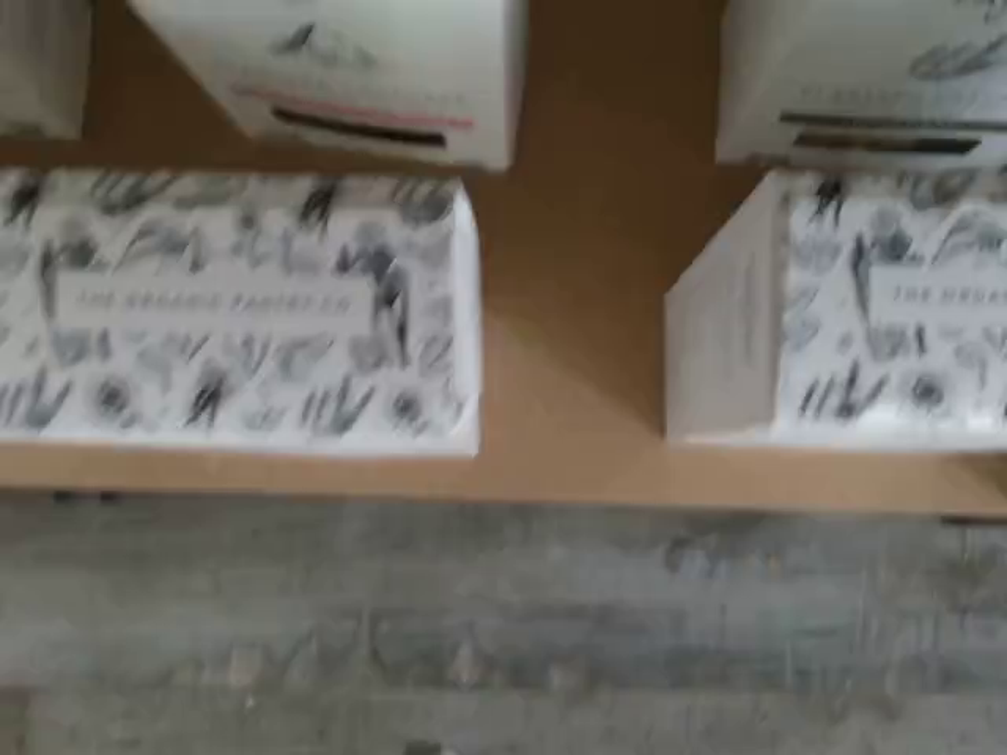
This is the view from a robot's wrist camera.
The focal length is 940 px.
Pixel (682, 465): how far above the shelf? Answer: It's 0.0 centimeters up.
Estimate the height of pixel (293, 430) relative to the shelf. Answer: It's 18.2 centimeters up.
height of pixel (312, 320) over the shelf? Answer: Its height is 18.6 centimeters.
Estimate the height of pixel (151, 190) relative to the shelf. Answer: Its height is 18.4 centimeters.
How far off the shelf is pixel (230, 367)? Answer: Its height is 18.5 centimeters.
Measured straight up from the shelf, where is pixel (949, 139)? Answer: It's 4.5 centimeters up.
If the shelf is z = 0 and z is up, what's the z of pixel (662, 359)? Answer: Its height is 0.0 centimeters.
